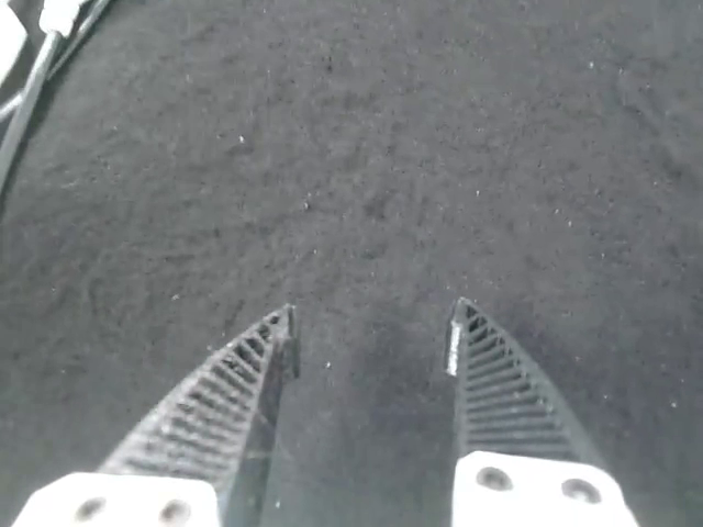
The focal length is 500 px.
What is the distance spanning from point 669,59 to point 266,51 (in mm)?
150

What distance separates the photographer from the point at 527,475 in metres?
0.077

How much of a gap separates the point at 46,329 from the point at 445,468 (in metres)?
0.129

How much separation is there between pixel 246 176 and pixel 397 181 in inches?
2.03

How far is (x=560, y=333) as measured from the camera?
0.514 feet

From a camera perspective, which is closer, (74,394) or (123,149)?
(74,394)

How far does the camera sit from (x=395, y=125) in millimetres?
177

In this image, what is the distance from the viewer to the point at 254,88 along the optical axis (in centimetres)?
18.1

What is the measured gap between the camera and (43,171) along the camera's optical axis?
171 millimetres

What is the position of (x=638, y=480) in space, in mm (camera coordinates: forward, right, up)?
(145, 85, -65)

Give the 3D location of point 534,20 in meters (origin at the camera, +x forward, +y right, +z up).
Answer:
(0.190, 0.072, 0.089)

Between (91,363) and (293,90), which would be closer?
(91,363)

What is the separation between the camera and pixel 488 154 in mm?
174

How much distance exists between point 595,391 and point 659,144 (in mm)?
90

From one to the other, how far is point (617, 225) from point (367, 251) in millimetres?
84

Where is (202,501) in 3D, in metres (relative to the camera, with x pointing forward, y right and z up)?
(0.073, -0.021, -0.036)

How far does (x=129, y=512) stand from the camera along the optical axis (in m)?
0.071

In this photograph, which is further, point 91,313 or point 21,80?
point 21,80

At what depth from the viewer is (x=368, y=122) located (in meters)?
0.177

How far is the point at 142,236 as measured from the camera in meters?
0.165
